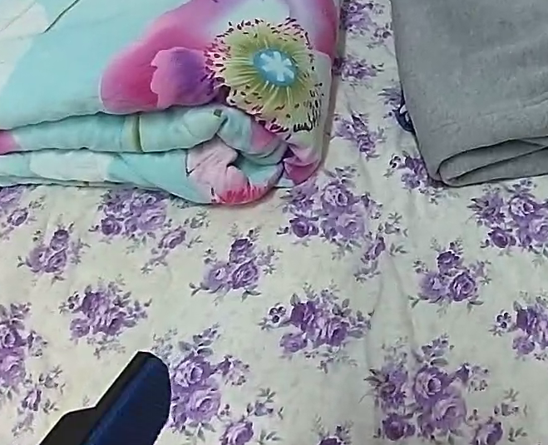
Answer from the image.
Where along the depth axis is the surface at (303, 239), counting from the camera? About 37.5 centimetres from the camera.
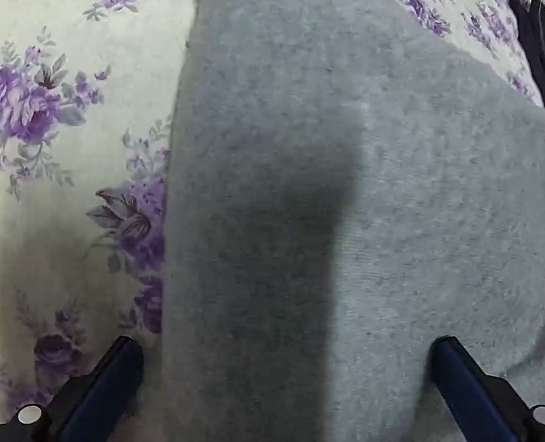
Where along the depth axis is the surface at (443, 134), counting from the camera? About 12.1 centimetres from the camera.
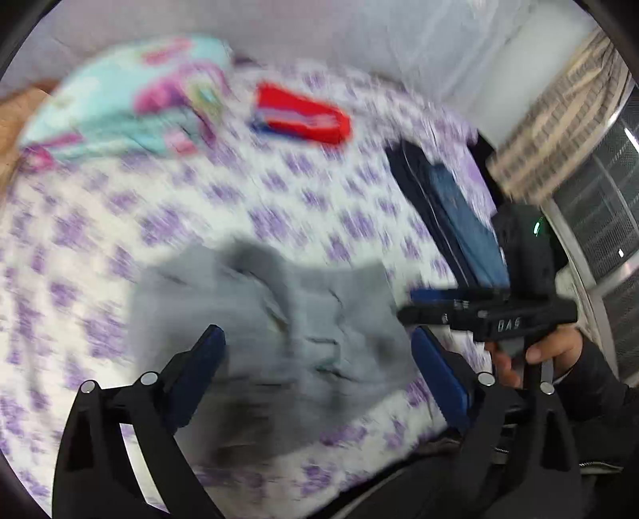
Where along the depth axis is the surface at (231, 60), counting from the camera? About 46.5 centimetres from the camera.
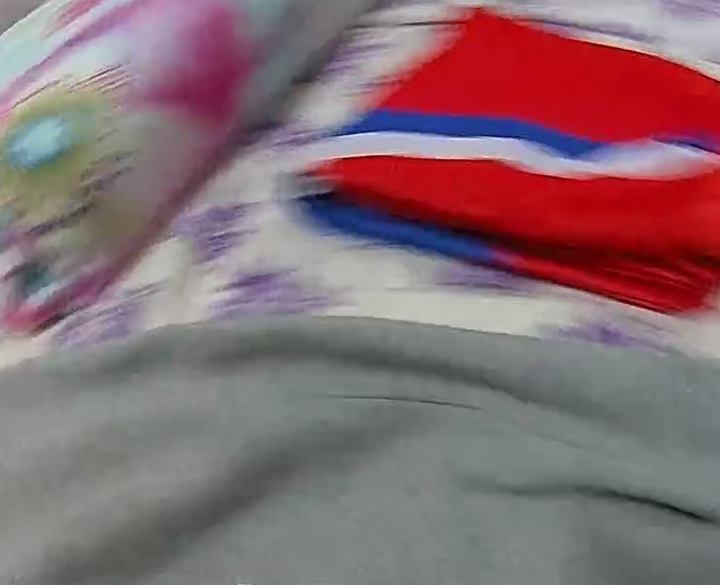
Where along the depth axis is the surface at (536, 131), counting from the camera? About 29.0 centimetres from the camera.
